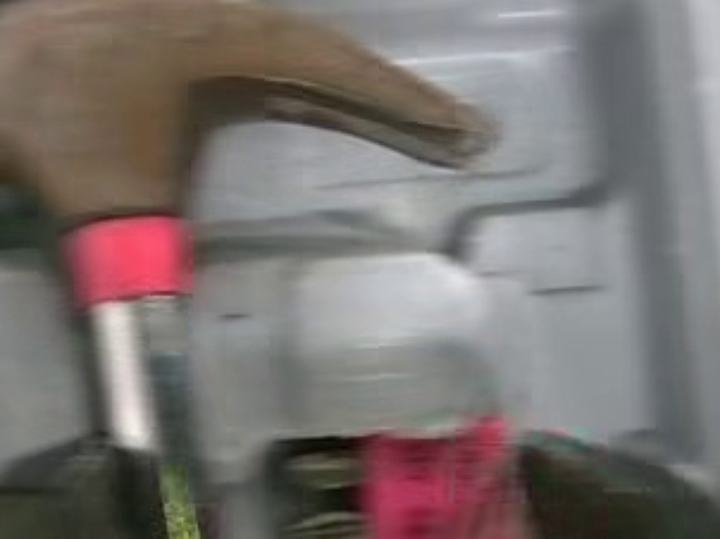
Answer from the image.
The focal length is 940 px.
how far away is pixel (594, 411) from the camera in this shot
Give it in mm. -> 114 millimetres.
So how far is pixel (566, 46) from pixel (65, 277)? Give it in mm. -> 67 millimetres.
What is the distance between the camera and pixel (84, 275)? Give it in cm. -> 10.2 centimetres.
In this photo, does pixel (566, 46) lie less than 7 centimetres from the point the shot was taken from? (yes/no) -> No.
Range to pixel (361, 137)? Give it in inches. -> 4.4 inches.
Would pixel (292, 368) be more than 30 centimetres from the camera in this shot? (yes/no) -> No.
